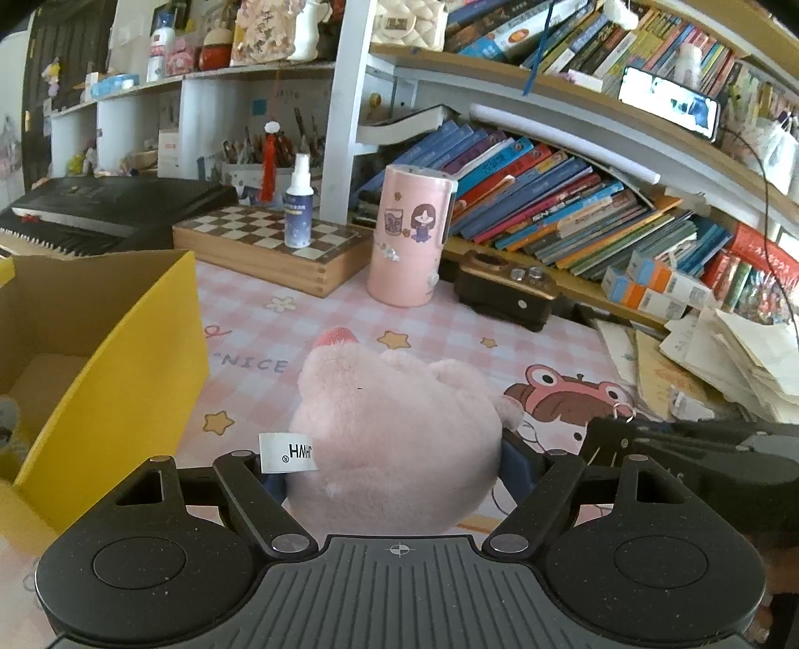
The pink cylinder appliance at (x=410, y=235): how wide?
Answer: 0.081 m
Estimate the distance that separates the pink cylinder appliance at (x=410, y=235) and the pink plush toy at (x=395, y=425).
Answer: 0.325 m
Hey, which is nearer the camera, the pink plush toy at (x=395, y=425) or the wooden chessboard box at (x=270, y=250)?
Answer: The pink plush toy
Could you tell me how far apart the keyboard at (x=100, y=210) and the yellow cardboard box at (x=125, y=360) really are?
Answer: 0.637 m
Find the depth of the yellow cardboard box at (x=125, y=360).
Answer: 0.161 m
